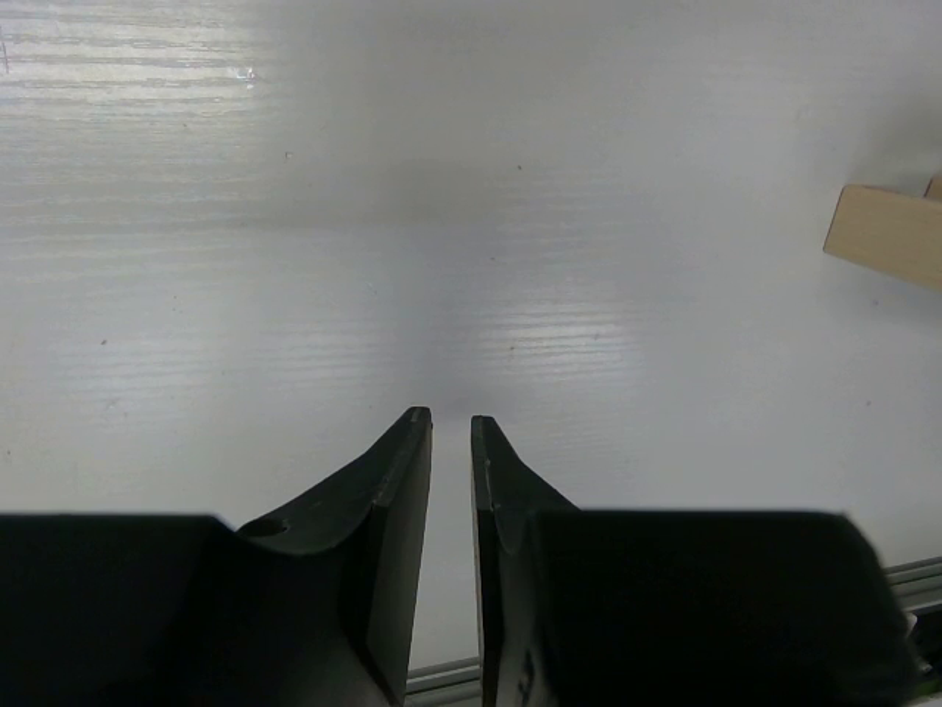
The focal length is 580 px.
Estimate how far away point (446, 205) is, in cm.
20.5
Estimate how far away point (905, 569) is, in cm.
39.2
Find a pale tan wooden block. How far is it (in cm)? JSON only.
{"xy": [888, 231], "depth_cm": 22.6}
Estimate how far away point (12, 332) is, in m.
0.187
